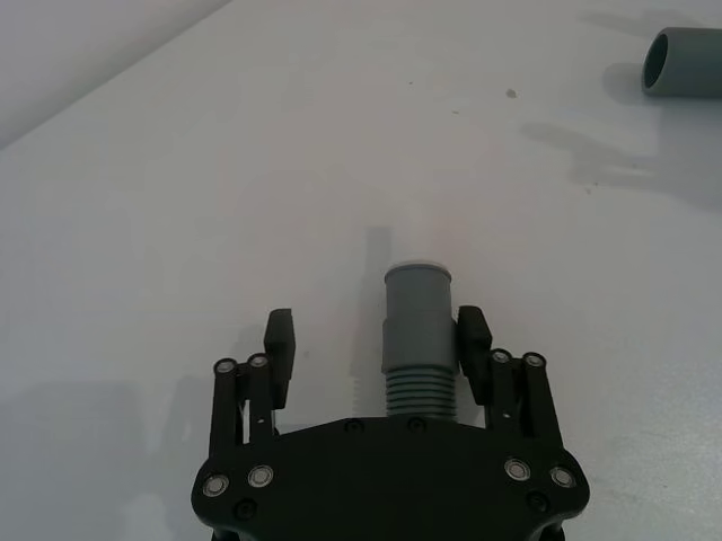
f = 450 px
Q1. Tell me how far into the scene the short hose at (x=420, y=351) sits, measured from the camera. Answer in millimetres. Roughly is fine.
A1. 153

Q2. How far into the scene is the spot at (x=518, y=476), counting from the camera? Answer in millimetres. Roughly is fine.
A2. 98

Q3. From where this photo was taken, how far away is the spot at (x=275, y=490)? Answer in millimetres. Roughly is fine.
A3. 96

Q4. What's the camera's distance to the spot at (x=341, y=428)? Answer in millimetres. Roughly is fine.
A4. 108

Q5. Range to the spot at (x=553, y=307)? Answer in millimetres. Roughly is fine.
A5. 174

